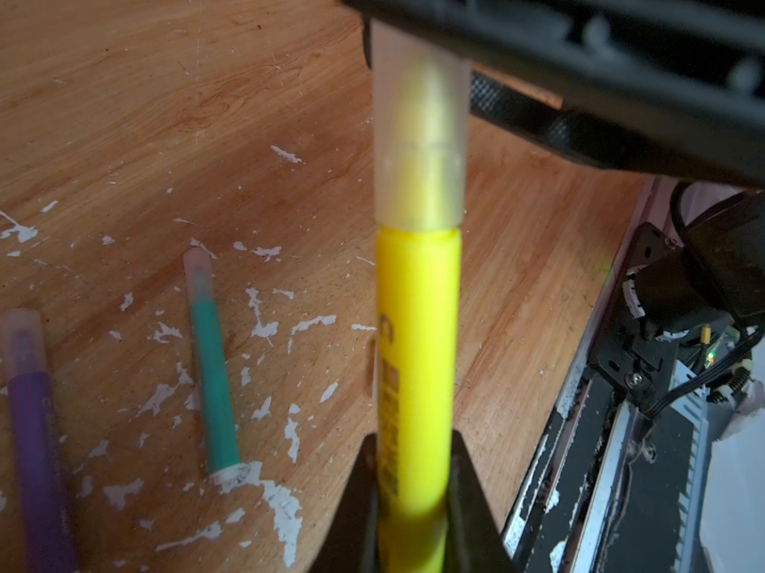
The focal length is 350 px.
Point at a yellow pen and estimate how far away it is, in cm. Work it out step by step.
Position in the image: (429, 238)
Edge pixels: (377, 298), (457, 297)
Span in the image = sqrt((457 - 377)^2 + (298 - 297)^2) = 80 px
Physical span: about 1.3 cm
Depth = focal length * physical span / span in the image = 350 * 1.3 / 80 = 5.7 cm
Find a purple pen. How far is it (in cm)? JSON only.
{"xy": [51, 556], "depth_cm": 15.7}
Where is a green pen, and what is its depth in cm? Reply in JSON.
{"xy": [209, 358], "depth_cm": 20.8}
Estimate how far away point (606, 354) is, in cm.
29.9
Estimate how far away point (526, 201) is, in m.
0.36
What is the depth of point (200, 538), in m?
0.18
